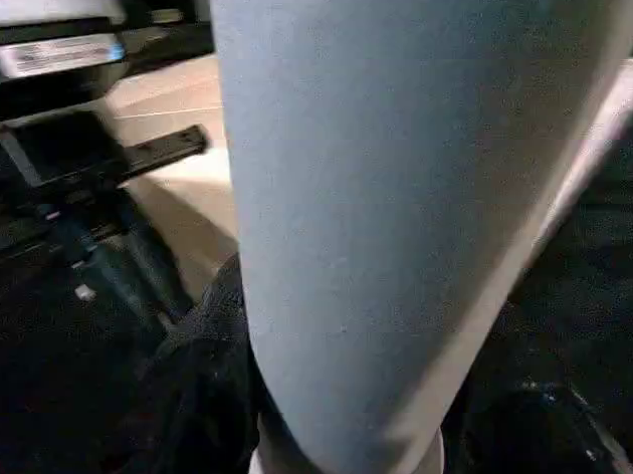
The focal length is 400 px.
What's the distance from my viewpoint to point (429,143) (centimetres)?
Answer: 4
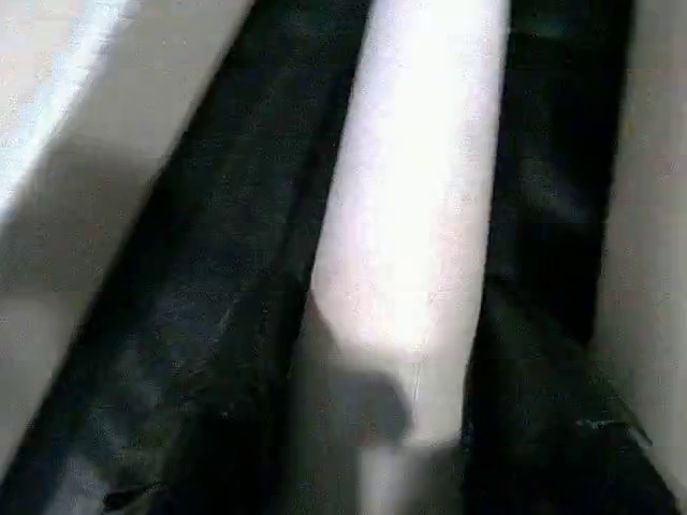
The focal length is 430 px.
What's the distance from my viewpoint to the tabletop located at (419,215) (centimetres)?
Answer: 9
